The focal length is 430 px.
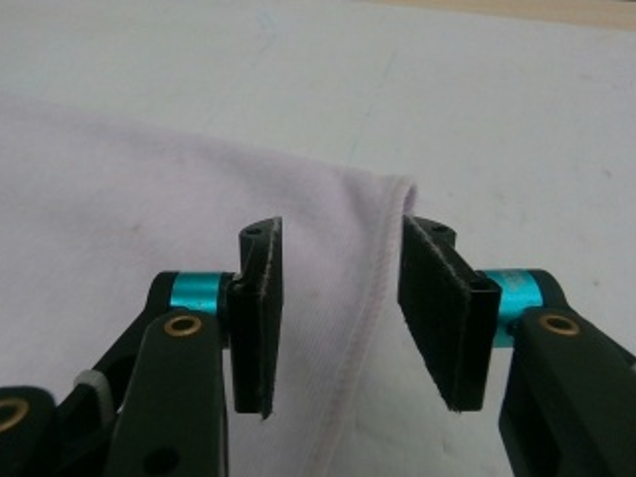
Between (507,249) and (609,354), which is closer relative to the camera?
(609,354)

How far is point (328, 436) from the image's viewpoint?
0.12 m

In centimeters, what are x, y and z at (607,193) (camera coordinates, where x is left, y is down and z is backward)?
(-11.1, -1.7, -17.0)

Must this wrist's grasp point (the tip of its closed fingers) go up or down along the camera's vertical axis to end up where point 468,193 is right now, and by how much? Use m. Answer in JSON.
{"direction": "up", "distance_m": 0.026}

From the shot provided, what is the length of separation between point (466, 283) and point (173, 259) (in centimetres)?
11.4

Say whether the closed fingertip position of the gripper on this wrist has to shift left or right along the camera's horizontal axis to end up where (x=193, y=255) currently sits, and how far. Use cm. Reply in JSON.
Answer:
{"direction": "left", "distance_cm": 5.0}

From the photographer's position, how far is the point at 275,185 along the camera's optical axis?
178 millimetres

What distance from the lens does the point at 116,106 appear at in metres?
0.22

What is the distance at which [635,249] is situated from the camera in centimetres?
15.5

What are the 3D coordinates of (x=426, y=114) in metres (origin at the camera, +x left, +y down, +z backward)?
(-0.049, -0.057, -0.201)

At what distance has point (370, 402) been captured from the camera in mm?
126

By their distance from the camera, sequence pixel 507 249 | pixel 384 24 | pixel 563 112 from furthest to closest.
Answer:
pixel 384 24 → pixel 563 112 → pixel 507 249

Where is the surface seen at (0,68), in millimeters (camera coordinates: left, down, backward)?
(189, -101, -246)

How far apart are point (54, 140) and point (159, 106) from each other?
0.05m

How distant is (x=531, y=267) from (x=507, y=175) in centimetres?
4.4

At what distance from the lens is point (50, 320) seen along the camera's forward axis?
145 millimetres

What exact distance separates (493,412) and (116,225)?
0.487 ft

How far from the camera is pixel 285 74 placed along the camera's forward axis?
8.85 inches

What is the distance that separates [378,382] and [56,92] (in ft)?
0.73

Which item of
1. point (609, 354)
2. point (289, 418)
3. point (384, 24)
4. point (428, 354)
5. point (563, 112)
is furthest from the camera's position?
point (384, 24)

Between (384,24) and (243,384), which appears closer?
(243,384)

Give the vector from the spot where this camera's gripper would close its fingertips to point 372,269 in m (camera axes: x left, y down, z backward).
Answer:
(-0.016, 0.002, -0.040)

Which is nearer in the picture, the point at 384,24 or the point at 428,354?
the point at 428,354

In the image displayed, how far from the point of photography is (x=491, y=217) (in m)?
0.17

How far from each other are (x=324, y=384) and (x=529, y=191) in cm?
11.0

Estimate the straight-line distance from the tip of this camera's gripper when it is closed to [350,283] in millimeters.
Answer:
39

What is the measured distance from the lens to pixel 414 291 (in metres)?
0.10
